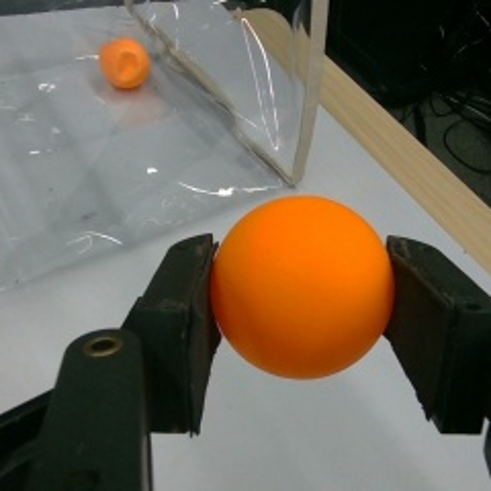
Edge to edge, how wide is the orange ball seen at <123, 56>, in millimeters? I'd estimate 39 millimeters.
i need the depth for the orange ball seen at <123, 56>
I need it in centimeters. The orange ball seen at <123, 56> sits about 36.6 centimeters away.
